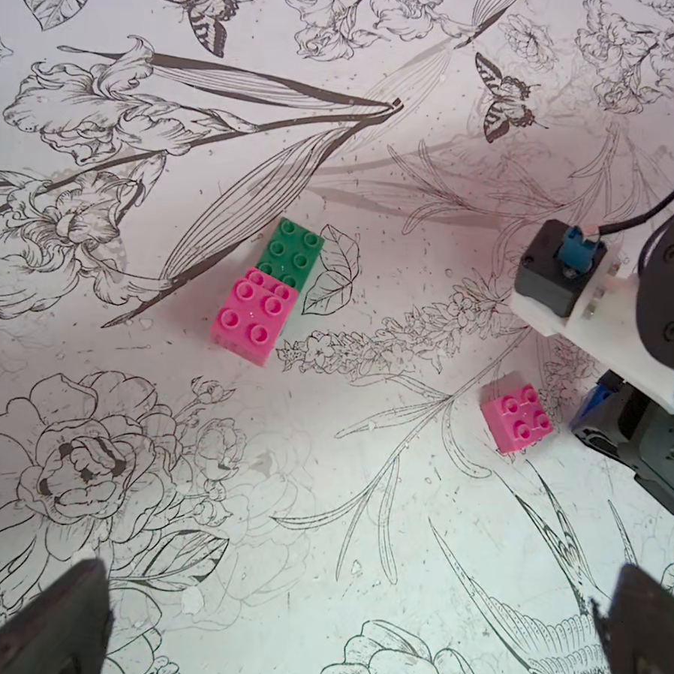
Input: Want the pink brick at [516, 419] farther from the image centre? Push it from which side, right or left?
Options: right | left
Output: left
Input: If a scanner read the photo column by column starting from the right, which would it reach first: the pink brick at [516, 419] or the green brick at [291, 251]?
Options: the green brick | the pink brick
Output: the pink brick
